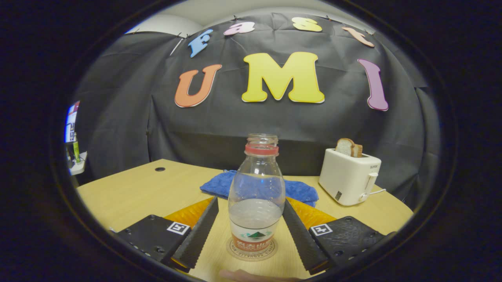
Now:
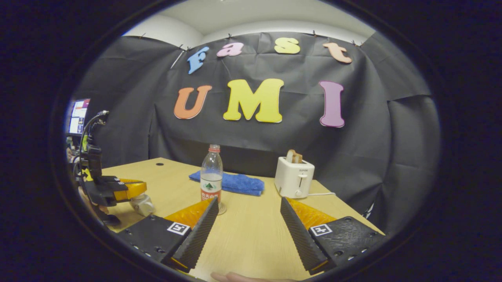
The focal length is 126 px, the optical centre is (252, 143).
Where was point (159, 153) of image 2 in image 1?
[162, 153]
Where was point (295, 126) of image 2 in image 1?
[342, 108]
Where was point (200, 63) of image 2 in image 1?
[204, 44]
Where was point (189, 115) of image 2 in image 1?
[194, 102]
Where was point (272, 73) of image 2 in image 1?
[299, 47]
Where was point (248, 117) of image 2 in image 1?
[277, 97]
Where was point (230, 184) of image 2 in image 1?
hidden
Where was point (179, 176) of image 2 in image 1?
[186, 184]
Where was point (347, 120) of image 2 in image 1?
[389, 104]
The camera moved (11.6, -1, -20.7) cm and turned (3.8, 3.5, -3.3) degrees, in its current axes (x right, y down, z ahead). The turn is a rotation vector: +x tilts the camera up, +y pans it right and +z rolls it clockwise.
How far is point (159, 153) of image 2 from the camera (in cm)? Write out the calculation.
In image 1: (162, 153)
Lens distortion: too large to triangulate
Estimated depth: about 91.1 cm
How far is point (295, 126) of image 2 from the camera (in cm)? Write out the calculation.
In image 1: (342, 108)
Lens distortion: too large to triangulate
Estimated depth: about 63.1 cm
